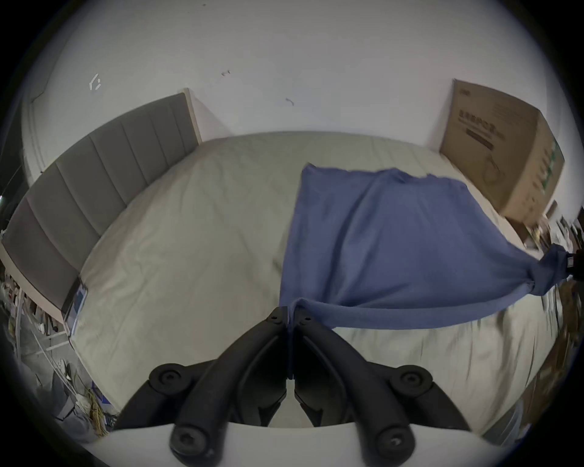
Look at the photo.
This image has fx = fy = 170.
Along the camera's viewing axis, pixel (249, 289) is 24.0 cm out.
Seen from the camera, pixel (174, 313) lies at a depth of 21.1 cm.
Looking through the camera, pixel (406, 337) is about 17.2 cm away.
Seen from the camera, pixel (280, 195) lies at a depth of 39.5 cm.
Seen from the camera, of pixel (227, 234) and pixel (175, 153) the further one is pixel (175, 153).
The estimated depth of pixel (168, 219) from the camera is 36.6 cm.
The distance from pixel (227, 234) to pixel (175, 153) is 73.6 cm.
